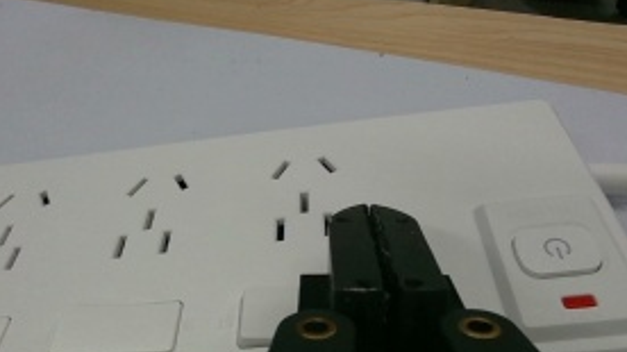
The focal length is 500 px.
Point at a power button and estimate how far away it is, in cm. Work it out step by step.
Pixel: (555, 248)
Endpoints: (515, 255), (597, 246)
Span in the image = sqrt((597 - 515)**2 + (255 - 246)**2) = 82 px
Actual span ~ 1.8 cm
Distance from the camera = focal length * actual span / span in the image = 500 * 1.8 / 82 = 11.0 cm
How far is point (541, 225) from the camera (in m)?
0.116
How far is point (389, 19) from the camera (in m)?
0.300
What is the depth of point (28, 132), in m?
0.225
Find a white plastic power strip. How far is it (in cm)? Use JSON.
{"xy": [71, 285], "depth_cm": 12.6}
